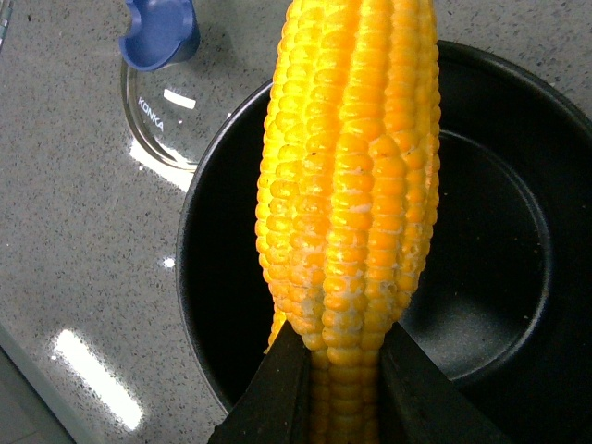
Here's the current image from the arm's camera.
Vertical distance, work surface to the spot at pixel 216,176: 7.5 centimeters.
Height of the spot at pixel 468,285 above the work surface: 0.0 centimeters.
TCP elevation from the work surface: 11.5 centimeters.
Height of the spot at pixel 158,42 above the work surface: 4.6 centimeters.
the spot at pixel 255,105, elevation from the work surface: 8.3 centimeters.
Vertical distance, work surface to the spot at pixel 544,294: 0.0 centimeters.
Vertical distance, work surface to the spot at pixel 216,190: 7.1 centimeters.
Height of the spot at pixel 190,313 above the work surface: 8.0 centimeters.
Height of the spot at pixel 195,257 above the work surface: 7.4 centimeters.
